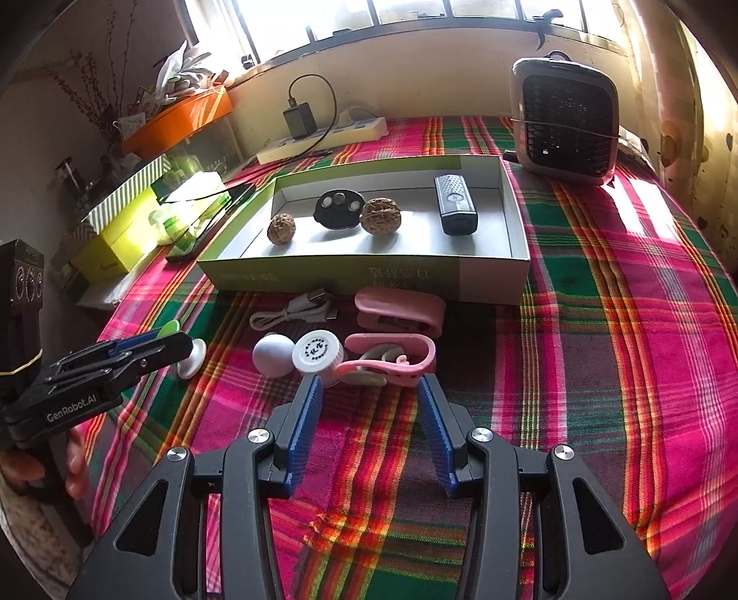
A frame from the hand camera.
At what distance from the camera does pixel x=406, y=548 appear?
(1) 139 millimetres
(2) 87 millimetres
(2) 87 millimetres
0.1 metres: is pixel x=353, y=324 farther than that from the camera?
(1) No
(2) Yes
(2) Yes
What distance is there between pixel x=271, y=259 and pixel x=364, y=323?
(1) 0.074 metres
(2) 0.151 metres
(1) 0.074 metres
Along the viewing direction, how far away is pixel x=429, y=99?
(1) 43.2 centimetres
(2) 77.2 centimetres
(1) 43.2 centimetres
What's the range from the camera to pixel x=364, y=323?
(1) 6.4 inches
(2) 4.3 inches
(1) 6.4 inches
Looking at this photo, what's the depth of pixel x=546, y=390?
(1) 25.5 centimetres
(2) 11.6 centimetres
(2) 11.6 centimetres
